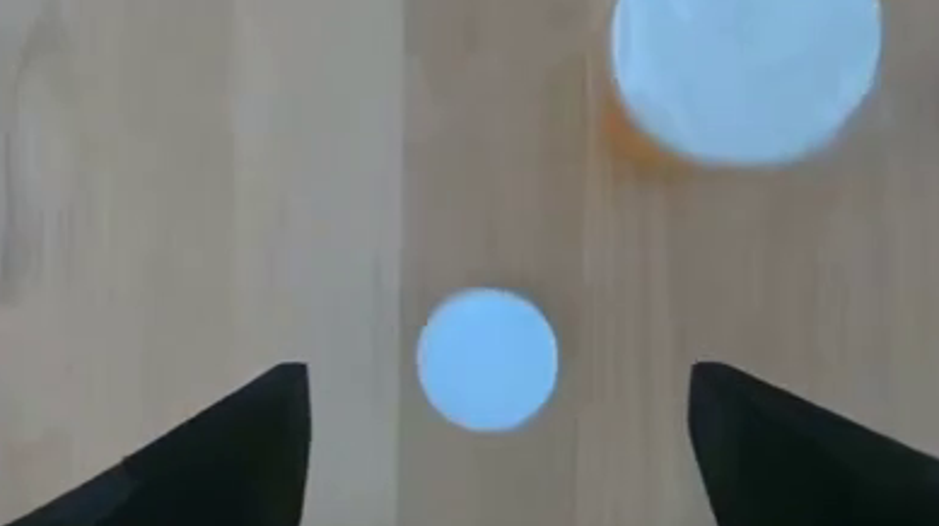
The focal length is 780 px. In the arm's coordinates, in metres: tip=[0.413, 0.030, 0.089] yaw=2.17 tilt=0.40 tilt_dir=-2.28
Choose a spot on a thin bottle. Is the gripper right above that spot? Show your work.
Thin bottle: at (486, 360)
Where the gripper would land: (510, 376)
Gap right in the image ≈ -0.005 m
Gap up in the image ≈ 0.003 m
Image right, in the arm's axes = (cos(yaw), sin(yaw)) = (cos(2.17), sin(2.17)) = (-0.564, 0.826)
Image up, in the arm's axes = (-sin(yaw), cos(yaw)) = (-0.826, -0.564)
Move = gap right * image right + gap up * image up = -0.005 * (-0.564, 0.826) + 0.003 * (-0.826, -0.564) = (0.000, -0.006) m
New position = tip + move = (0.413, 0.030) + (0.000, -0.006) = (0.413, 0.024) m
Length of the move = sqrt(0.000^2 + (-0.006)^2) = 0.006 m
Lined up (within 0.02 m)? 0.006 < 0.02, so yes
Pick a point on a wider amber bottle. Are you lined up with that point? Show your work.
Wider amber bottle: at (747, 30)
Where the gripper would land: (510, 376)
Gap right in the image ≈ 0.041 m
Gap up in the image ≈ 0.059 m
Image right, in the arm's axes = (cos(yaw), sin(yaw)) = (cos(2.17), sin(2.17)) = (-0.564, 0.826)
Image up, in the arm's axes = (-sin(yaw), cos(yaw)) = (-0.826, -0.564)
Move = gap right * image right + gap up * image up = 0.041 * (-0.564, 0.826) + 0.059 * (-0.826, -0.564) = (-0.072, 0.001) m
New position = tip + move = (0.413, 0.030) + (-0.072, 0.001) = (0.341, 0.031) m
Length of the move = sqrt((-0.072)^2 + 0.001^2) = 0.072 m
Lined up (within 0.02 m)? 0.072 >= 0.02, so no
